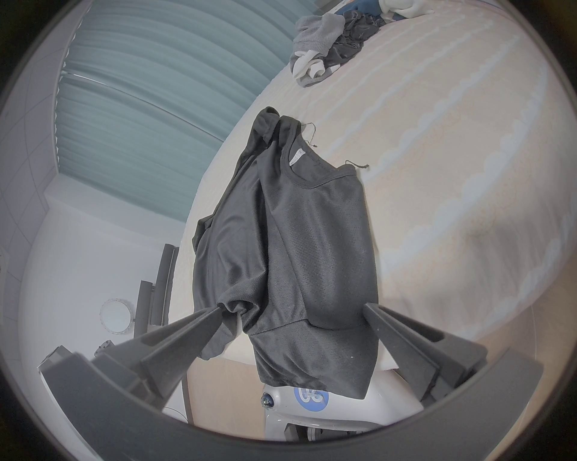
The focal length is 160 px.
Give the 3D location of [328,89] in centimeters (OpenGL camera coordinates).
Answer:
(7.8, 27.6, -23.4)

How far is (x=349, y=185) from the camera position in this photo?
13.5 cm

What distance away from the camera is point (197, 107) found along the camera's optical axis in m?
1.116

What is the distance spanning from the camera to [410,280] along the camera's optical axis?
3.34 inches

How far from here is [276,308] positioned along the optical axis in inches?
5.91

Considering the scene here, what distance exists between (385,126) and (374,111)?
3.7 cm

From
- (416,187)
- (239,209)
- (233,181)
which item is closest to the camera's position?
(416,187)

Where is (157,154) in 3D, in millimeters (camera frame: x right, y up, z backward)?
(-1534, 891, -1376)

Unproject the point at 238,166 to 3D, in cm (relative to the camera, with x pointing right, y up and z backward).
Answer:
(-13.3, 17.0, -38.5)

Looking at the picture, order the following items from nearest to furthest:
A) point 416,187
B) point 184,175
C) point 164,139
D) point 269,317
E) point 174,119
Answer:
point 416,187 < point 269,317 < point 174,119 < point 164,139 < point 184,175

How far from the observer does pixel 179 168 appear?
1.609 metres

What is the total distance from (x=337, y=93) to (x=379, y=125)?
0.147m

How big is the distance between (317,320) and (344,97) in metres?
0.302

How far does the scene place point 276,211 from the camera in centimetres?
19.3

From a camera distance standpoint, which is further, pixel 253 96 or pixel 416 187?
pixel 253 96

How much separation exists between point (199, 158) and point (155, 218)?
136.1 cm

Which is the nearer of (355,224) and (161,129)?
(355,224)

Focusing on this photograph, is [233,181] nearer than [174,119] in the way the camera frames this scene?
Yes

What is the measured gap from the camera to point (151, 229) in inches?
76.16

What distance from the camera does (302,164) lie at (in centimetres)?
21.0

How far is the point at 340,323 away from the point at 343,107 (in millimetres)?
268

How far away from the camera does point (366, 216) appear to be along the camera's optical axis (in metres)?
0.121

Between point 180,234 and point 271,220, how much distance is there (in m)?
2.726
